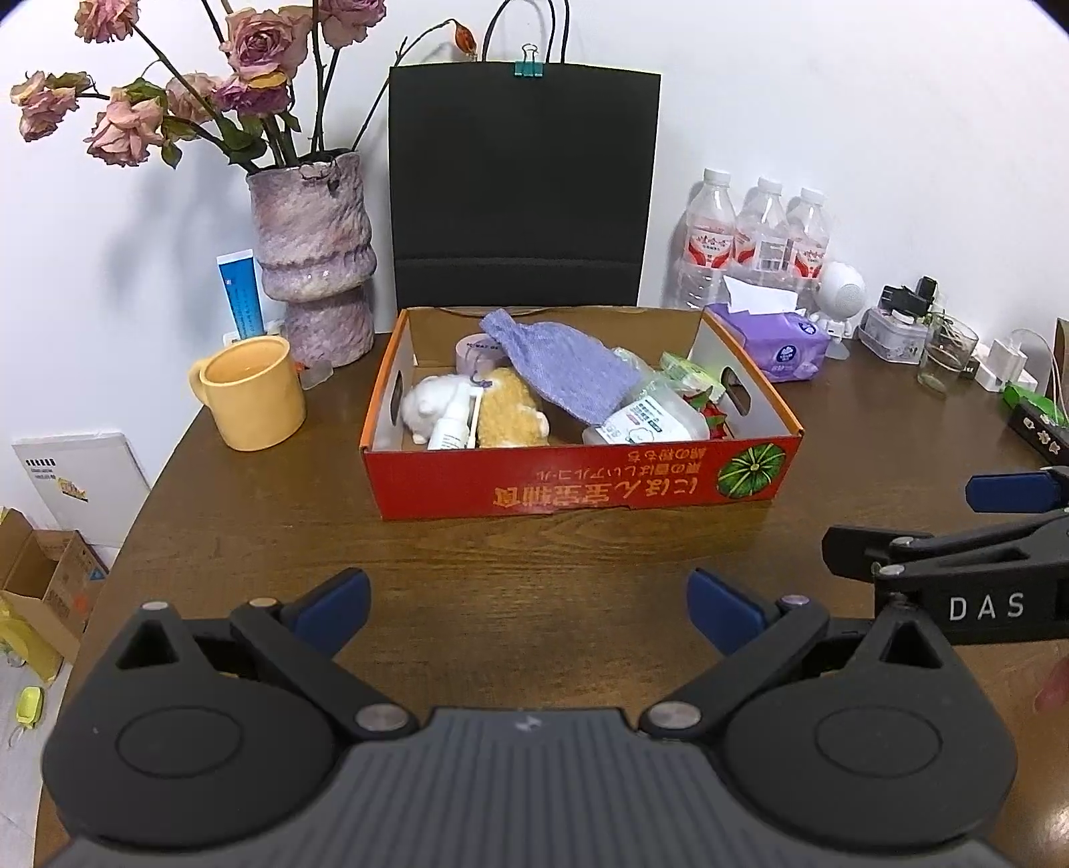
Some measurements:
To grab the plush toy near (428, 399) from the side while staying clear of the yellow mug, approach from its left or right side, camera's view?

Right.

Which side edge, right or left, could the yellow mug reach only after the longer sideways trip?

Right.

